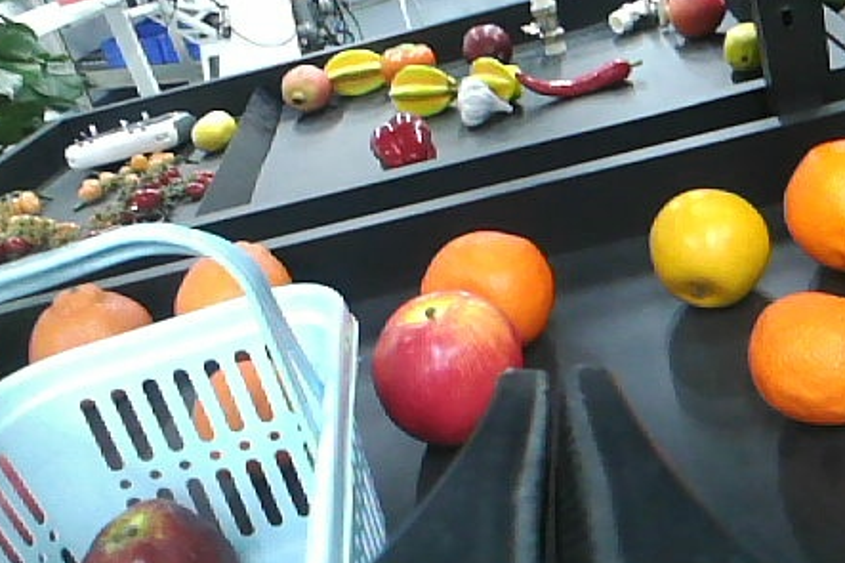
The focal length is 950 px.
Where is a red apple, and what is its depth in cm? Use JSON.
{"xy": [443, 348], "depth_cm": 57.7}
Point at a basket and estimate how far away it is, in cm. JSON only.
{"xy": [82, 434], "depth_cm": 50.8}
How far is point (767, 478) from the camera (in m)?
0.514
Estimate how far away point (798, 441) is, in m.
0.534
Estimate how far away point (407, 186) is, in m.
0.925
